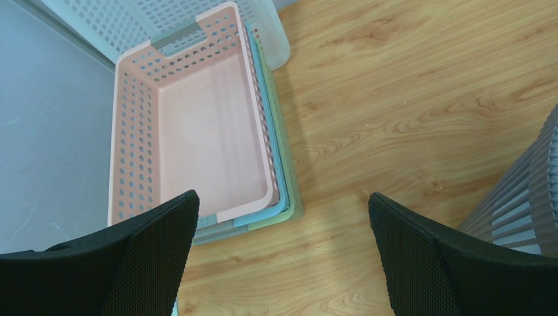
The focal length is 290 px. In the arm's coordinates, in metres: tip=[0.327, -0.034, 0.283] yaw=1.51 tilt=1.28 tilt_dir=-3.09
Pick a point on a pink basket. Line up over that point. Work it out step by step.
Pink basket: at (191, 138)
Where the gripper would land: (351, 247)
Gap right in the picture ≈ -0.224 m
Gap up in the picture ≈ 0.157 m
Picture right, in the arm's axes = (cos(yaw), sin(yaw)) = (cos(1.51), sin(1.51)) = (0.061, 0.998)
Picture up, in the arm's axes = (-sin(yaw), cos(yaw)) = (-0.998, 0.061)
Move = gap right × picture right + gap up × picture up = -0.224 × (0.061, 0.998) + 0.157 × (-0.998, 0.061) = (-0.170, -0.214) m
Goal = tip + move = (0.327, -0.034) + (-0.170, -0.214) = (0.157, -0.248) m
Length of the move = √((-0.170)² + (-0.214)²) = 0.273 m
Already lined up (within 0.02 m)? 0.273 ≥ 0.02, so no
